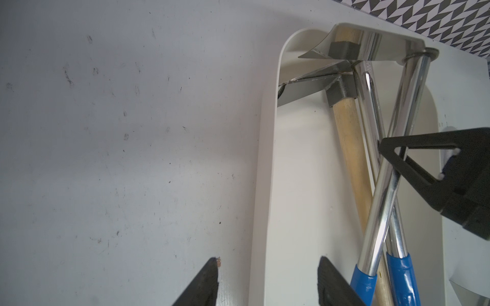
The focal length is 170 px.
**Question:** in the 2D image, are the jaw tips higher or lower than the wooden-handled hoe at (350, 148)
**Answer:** Lower

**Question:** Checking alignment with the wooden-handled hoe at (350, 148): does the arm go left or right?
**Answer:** Right

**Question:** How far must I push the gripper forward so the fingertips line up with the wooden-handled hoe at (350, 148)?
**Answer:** Approximately 16.3 cm

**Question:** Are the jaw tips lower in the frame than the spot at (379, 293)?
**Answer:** No

